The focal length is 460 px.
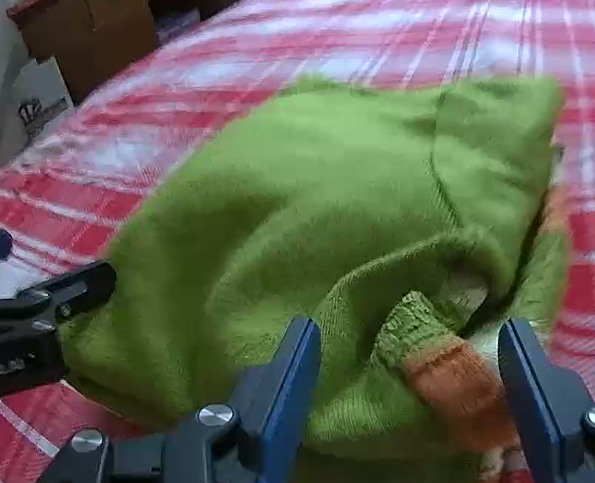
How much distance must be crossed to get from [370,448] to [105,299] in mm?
132

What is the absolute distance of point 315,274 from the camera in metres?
0.163

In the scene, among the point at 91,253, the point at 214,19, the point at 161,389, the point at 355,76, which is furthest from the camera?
the point at 214,19

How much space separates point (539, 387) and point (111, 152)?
44.1cm

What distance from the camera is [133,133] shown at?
44.9 centimetres

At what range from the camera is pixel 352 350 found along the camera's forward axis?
139 millimetres

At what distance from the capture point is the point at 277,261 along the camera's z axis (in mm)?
167

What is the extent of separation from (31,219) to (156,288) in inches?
10.68

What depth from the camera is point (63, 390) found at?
0.225 m

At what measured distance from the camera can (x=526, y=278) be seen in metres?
0.149

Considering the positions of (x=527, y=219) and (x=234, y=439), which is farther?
(x=527, y=219)

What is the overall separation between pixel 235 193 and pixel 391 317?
0.090 metres

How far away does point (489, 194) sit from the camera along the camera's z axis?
0.563 ft

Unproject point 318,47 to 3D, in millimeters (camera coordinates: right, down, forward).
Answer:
(17, -232, 513)

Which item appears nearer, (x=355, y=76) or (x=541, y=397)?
(x=541, y=397)

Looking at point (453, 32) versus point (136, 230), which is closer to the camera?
point (136, 230)

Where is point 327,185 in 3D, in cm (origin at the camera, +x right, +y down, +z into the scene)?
(1.2, -2.3, 18.4)

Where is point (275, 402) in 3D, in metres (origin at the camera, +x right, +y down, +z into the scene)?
(-0.005, 0.031, 0.085)

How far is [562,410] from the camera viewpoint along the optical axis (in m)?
0.068

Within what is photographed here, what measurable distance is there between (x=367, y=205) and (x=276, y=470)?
11.3 centimetres

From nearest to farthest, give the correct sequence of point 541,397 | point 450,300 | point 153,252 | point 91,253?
1. point 541,397
2. point 450,300
3. point 153,252
4. point 91,253

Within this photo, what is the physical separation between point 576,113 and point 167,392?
0.321 metres

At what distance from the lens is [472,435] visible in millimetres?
107
